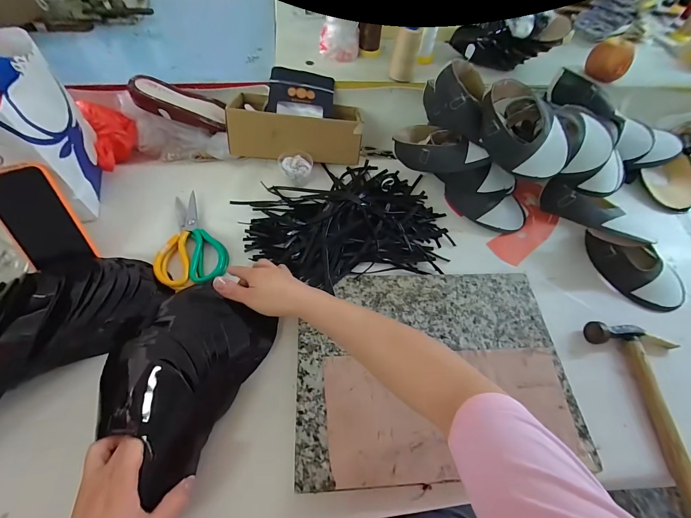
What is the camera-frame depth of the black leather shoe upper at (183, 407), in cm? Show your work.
Edges: (263, 315), (145, 512)
Actual span across the line of sight: about 28.0 cm
Span in the image = sqrt((263 - 145)^2 + (512 - 315)^2) = 230 px
Focal length: about 320 px
Distance = focal length * actual span / span in the image = 320 * 28.0 / 230 = 39.0 cm
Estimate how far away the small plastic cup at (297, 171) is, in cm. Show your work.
Edges: (278, 164), (313, 164)
Actual span across the line of sight: about 6.8 cm
Span in the image = 313 - 278 = 35 px
Distance = focal length * actual span / span in the image = 320 * 6.8 / 35 = 62.2 cm
